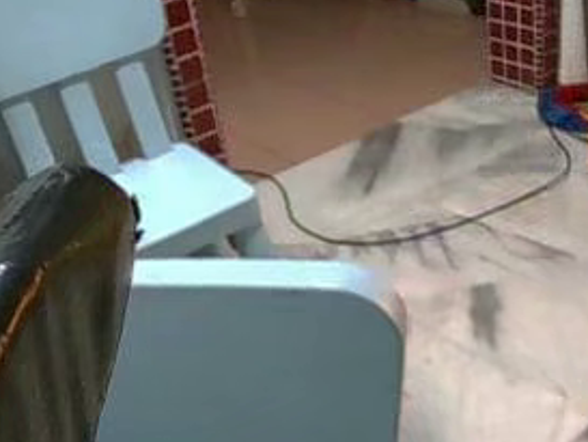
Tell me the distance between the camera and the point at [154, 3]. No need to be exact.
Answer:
1.4 m
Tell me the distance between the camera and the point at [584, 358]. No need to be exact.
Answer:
1.3 m
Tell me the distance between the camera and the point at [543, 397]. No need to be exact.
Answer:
1.2 m
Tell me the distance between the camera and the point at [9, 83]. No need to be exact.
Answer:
1.3 m
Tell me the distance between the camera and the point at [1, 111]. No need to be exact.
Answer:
1.3 m
